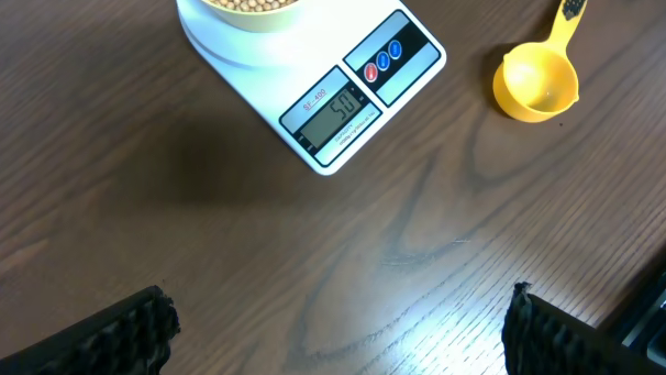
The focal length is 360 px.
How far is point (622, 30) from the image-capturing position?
0.319 m

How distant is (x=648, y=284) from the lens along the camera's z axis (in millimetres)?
291

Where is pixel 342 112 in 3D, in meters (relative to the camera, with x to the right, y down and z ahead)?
(0.008, -0.061, 0.292)

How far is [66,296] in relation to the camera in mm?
293

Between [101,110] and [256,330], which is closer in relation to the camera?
[256,330]

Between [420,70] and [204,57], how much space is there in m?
0.179

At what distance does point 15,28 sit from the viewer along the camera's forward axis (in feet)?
1.055

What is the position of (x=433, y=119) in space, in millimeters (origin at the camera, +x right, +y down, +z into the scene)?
(88, -60, 310)

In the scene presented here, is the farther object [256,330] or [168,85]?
[168,85]

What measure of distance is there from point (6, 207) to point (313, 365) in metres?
0.287

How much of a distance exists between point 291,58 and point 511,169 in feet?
0.683

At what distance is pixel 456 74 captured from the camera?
315mm

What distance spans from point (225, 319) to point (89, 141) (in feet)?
0.627

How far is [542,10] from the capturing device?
32.2 centimetres

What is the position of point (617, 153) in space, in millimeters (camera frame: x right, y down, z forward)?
(251, -30, 306)

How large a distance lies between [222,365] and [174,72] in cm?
25.1

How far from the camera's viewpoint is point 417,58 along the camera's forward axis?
0.299 m

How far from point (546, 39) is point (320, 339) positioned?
1.087 ft

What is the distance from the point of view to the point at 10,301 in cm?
29.3

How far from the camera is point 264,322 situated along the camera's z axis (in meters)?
0.290

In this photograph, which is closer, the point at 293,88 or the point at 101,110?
the point at 293,88
